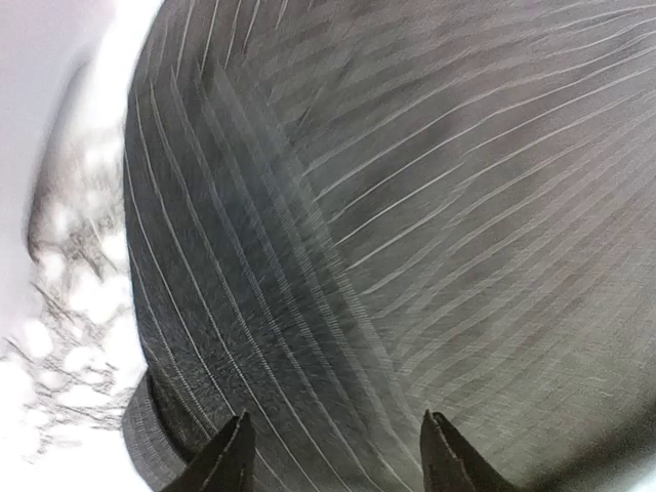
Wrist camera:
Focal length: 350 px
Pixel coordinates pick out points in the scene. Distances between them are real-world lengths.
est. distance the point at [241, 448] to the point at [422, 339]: 9.9 centimeters
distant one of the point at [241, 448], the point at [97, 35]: the point at [97, 35]
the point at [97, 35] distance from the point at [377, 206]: 17.9 centimeters
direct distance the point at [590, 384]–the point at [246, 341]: 20.3 centimeters
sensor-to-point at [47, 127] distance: 13.3 centimeters
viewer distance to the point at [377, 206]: 15.0 centimeters
